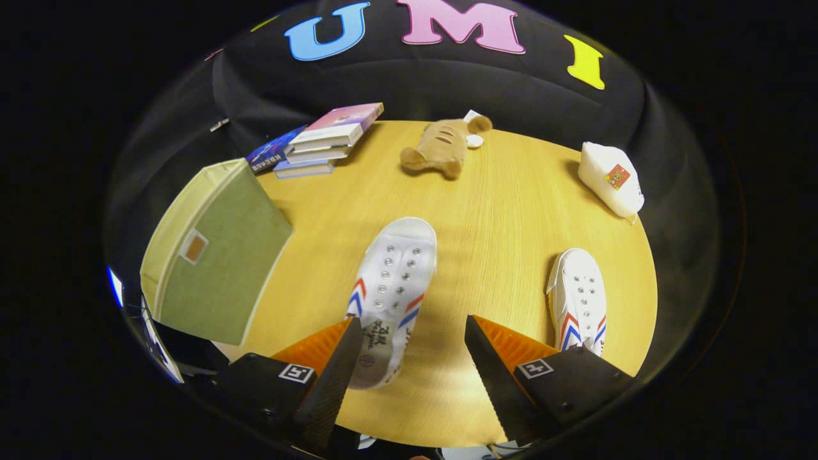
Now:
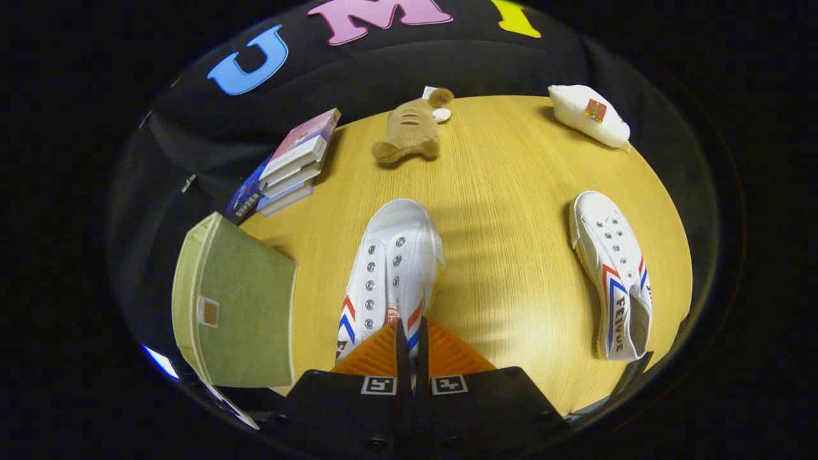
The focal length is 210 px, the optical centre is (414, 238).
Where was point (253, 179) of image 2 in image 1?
[281, 142]
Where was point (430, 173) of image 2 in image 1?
[444, 191]
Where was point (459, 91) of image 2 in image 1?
[499, 123]
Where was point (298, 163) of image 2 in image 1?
[330, 142]
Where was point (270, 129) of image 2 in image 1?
[315, 101]
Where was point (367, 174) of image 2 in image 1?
[388, 172]
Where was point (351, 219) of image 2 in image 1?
[359, 209]
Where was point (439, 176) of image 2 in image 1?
[452, 196]
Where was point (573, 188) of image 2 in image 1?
[566, 242]
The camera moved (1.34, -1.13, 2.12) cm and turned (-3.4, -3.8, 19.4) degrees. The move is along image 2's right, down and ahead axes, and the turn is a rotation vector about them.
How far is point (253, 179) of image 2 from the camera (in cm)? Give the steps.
In image 1: (281, 142)
Lens distortion: too large to triangulate
Depth by eye ≈ 42.7 cm
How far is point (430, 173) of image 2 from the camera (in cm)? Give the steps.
In image 1: (444, 191)
Lens distortion: too large to triangulate
Depth by eye ≈ 34.4 cm
